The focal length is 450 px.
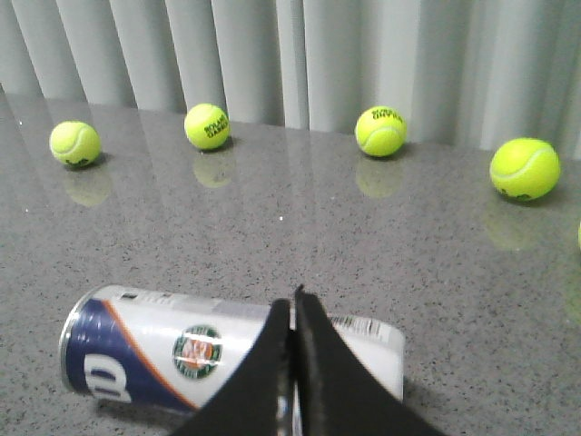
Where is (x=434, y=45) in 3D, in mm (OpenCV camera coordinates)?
(197, -217, 605)

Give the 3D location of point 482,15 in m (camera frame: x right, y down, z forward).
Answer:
(0.251, -0.246, 0.581)

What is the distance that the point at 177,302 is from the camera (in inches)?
11.17

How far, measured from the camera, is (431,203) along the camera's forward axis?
51.7 centimetres

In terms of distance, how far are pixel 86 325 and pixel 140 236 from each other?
0.233m

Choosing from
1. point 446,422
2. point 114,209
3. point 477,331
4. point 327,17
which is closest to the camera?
point 446,422

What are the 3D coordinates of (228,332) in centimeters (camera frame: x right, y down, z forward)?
(-3.4, 7.3, 26.0)

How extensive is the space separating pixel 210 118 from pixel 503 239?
1.388 feet

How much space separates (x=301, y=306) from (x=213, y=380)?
0.168m

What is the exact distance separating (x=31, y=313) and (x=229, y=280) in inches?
6.87

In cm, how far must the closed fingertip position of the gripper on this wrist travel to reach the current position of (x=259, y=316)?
16.1

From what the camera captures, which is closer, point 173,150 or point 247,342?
point 247,342

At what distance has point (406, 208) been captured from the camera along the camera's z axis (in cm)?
51.3

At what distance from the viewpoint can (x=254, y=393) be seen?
0.072m

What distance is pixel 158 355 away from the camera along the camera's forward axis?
0.259 m

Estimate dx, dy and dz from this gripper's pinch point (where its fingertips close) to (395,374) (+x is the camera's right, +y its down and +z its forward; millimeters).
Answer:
(54, 56, 121)

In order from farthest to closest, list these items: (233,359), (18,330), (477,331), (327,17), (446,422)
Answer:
(327,17) > (18,330) > (477,331) > (446,422) > (233,359)

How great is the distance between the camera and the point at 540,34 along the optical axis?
54.5 centimetres

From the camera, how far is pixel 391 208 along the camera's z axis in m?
0.515

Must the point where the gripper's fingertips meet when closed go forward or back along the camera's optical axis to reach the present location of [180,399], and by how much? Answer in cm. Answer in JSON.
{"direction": "forward", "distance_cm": 14.1}

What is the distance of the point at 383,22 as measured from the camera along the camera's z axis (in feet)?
2.041

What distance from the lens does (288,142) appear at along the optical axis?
0.716 m

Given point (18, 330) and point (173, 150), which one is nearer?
point (18, 330)

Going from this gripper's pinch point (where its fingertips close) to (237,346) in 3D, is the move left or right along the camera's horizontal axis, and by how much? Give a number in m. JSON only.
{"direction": "left", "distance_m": 0.031}

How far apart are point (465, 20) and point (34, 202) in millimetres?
610

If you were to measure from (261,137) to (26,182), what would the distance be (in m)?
0.351

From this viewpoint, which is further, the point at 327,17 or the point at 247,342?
the point at 327,17
